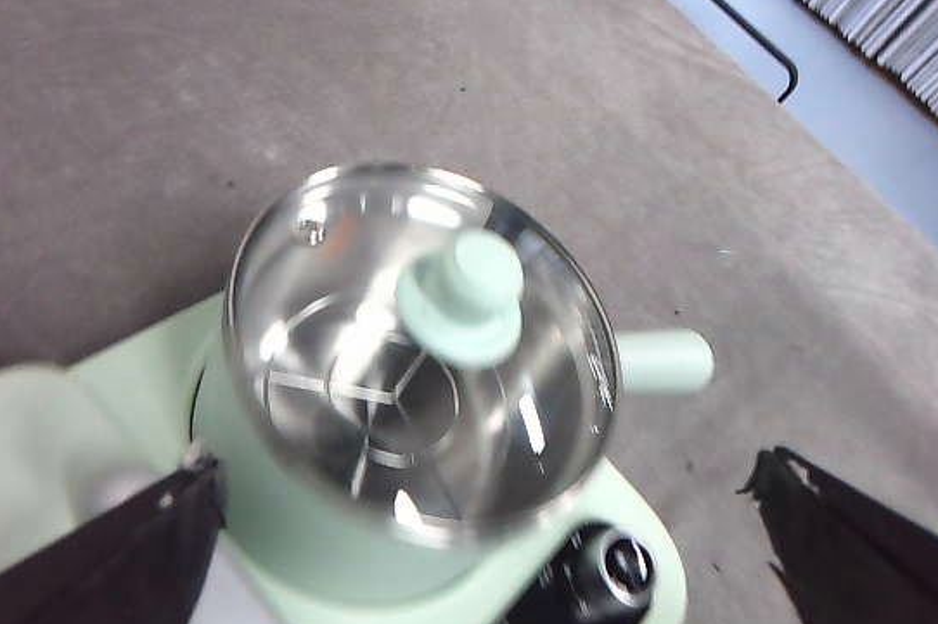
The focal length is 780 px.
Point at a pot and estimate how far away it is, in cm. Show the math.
Location: (417, 363)
Opposite edges: (265, 213), (540, 519)
Size in pixels = √((540 − 265)² + (519 − 213)²) = 411 px
Actual size ≈ 14.8 cm
Distance = focal length × actual size / size in pixels = 780 × 14.8 / 411 = 28.1 cm
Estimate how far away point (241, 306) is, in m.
0.268
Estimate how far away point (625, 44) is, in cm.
78.7
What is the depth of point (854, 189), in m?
0.816
